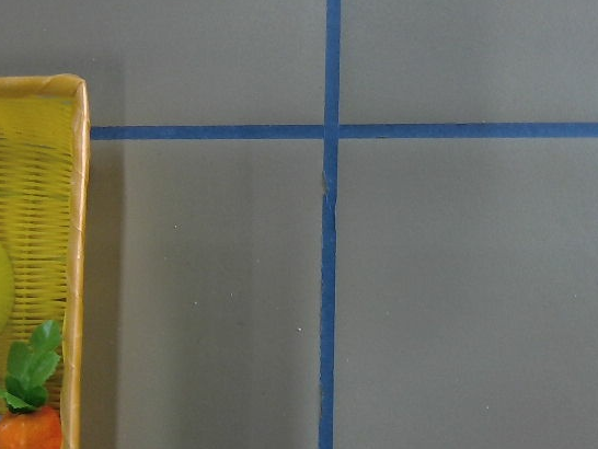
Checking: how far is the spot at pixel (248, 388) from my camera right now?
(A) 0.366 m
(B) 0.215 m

(A)

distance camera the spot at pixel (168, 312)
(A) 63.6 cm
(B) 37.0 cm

(B)

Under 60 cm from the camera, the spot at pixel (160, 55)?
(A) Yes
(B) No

(A)

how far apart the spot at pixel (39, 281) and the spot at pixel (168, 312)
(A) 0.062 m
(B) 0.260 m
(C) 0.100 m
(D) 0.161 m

(C)

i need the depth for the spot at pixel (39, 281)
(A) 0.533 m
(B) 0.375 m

(B)

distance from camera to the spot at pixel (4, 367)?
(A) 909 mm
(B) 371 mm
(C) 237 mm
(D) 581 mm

(B)

